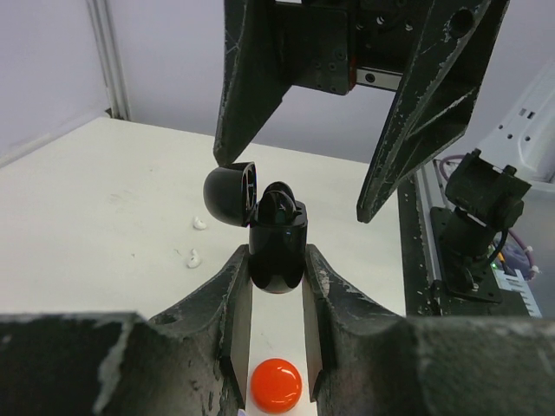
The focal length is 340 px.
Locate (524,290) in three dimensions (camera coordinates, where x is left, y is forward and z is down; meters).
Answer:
(-0.328, 0.454, 0.114)

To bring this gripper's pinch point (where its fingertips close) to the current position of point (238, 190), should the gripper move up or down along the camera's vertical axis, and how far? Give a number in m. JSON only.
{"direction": "up", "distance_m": 0.025}

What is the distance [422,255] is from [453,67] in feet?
1.355

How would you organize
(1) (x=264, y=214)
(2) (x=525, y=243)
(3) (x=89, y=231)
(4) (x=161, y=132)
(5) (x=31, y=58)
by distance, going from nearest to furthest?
(1) (x=264, y=214) < (3) (x=89, y=231) < (2) (x=525, y=243) < (5) (x=31, y=58) < (4) (x=161, y=132)

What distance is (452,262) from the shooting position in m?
0.474

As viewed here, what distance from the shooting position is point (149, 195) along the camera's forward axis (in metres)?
0.565

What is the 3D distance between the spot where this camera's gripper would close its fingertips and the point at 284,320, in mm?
266

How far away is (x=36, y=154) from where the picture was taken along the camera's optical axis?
0.641 m

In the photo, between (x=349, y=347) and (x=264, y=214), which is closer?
(x=349, y=347)

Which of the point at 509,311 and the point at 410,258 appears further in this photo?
the point at 410,258

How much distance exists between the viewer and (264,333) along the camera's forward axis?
0.374 meters

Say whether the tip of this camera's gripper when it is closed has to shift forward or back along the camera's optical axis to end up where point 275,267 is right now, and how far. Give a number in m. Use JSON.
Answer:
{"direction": "back", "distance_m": 0.031}

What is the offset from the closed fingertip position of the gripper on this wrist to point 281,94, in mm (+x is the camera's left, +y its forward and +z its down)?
(-2, 58, -88)

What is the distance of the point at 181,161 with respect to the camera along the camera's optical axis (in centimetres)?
66.3

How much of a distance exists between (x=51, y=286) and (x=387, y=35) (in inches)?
17.37

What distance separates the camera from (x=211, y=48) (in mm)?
730

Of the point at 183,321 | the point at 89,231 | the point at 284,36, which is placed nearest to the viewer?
the point at 183,321

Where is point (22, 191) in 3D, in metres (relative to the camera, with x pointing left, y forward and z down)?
(0.425, 0.547, -0.026)

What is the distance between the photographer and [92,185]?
575mm

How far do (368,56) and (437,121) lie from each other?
0.175ft

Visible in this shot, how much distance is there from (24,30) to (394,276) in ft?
2.443

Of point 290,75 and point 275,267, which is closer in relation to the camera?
point 275,267

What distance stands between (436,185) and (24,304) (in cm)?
68.1

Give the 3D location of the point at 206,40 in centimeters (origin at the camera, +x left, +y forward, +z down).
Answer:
(16.3, 72.2, -35.9)

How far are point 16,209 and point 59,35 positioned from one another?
379 millimetres

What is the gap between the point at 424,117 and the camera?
144 millimetres

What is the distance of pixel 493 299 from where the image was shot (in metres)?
0.428
